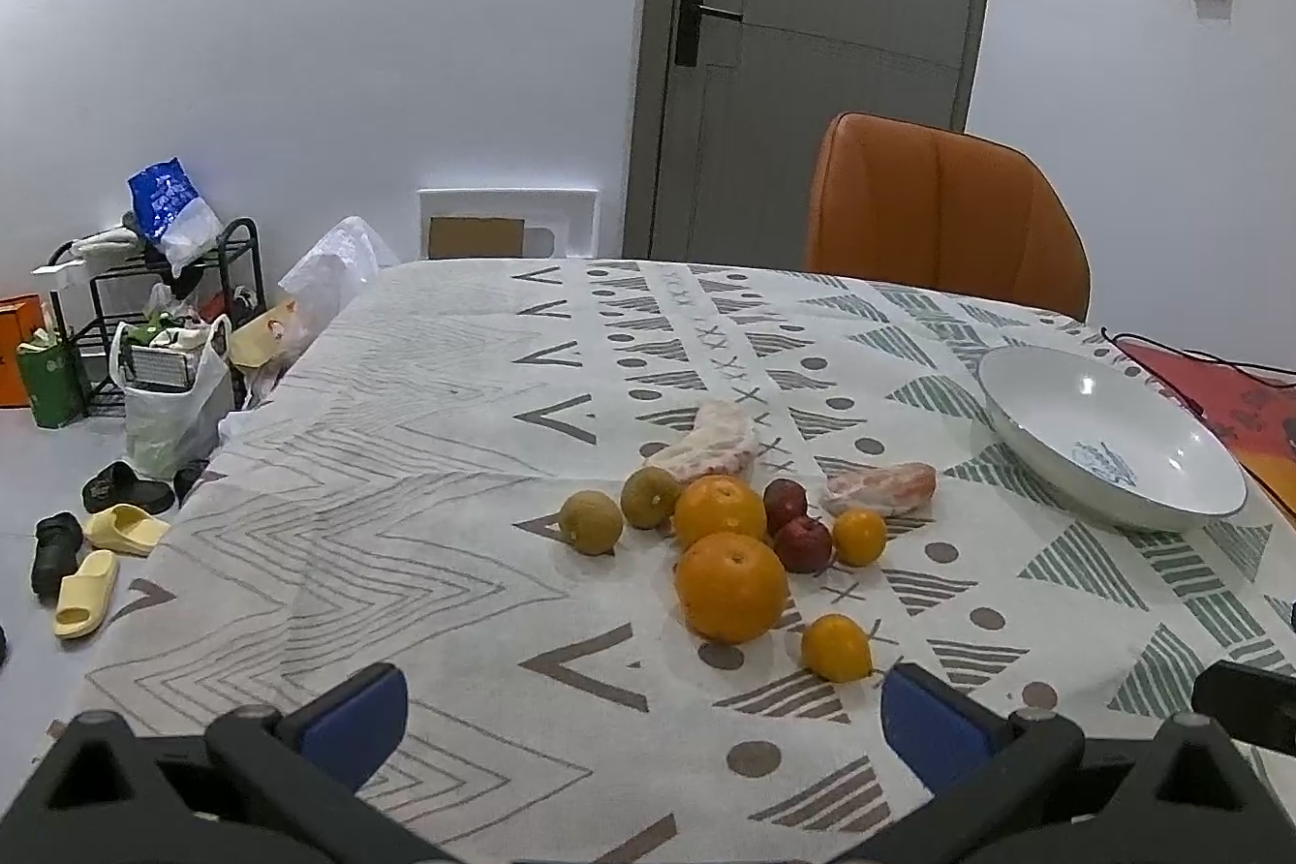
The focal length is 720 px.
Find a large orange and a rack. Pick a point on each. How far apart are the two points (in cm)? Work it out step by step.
Large orange: pixel (733, 588), depth ≈ 25.3 cm
Rack: pixel (104, 322), depth ≈ 165.0 cm
Difference in the image plane ≈ 174.9 cm
Depth difference = 165.0 − 25.3 = 139.7 cm
Total distance = √(difference in the image plane² + depth difference²) = √(174.9² + 139.7²) = 223.8 cm
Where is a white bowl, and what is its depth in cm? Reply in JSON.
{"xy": [1099, 435], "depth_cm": 44.2}
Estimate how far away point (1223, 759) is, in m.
0.07
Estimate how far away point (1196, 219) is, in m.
0.90
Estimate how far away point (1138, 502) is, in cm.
31.9
